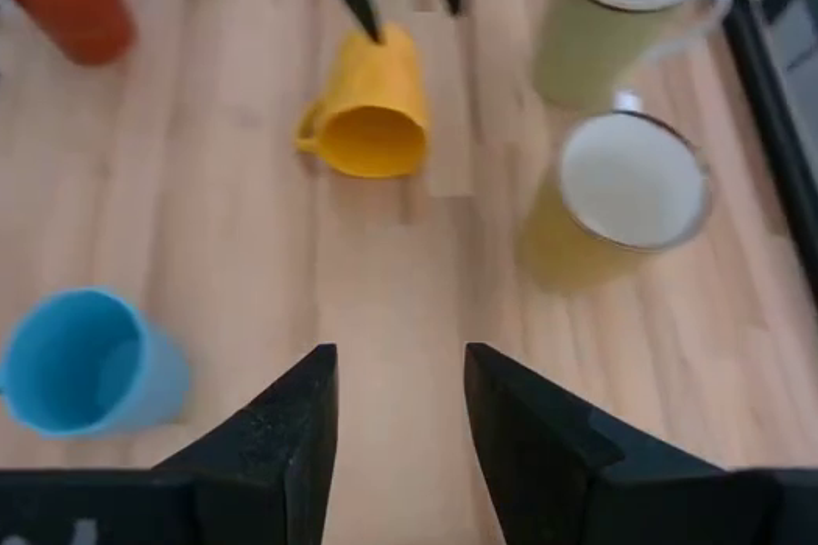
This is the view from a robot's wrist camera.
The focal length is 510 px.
Q1. Check whether the width of the yellow mug seen at (365, 125) is under 5 cm. Write 1 for yes and 0 for no.
A1. 0

Q2. Taking depth into account, what's the distance between the handle seen at (666, 49) and the yellow mug seen at (365, 125)? (Unit: centimeters) Answer in a sentence.
A2. The direct distance between the handle seen at (666, 49) and the yellow mug seen at (365, 125) works out to 26.0 cm.

